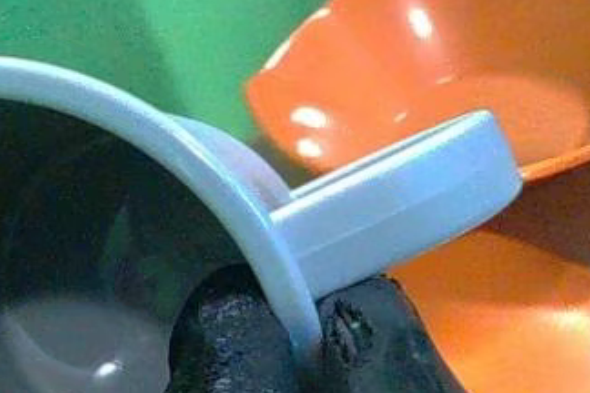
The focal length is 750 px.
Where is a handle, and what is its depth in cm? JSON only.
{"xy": [406, 195], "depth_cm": 8.7}
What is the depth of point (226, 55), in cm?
40.5
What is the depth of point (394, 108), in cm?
38.9
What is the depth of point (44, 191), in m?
0.131
